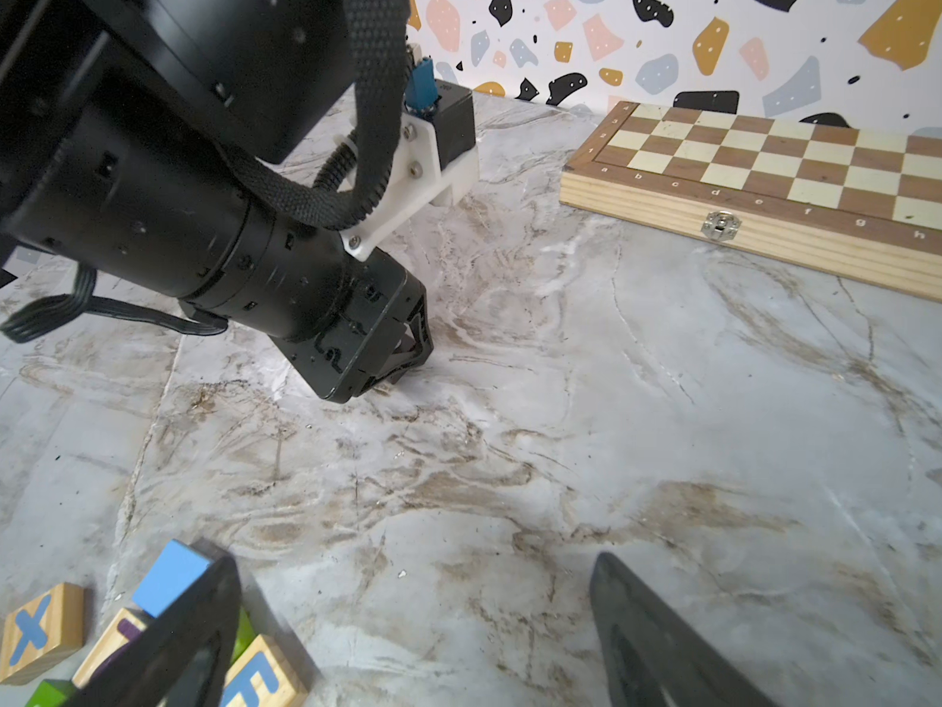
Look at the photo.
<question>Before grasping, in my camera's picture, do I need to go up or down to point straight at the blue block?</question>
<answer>Down.</answer>
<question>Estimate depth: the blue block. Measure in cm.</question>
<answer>20.0 cm.</answer>
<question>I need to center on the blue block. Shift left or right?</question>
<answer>Left.</answer>
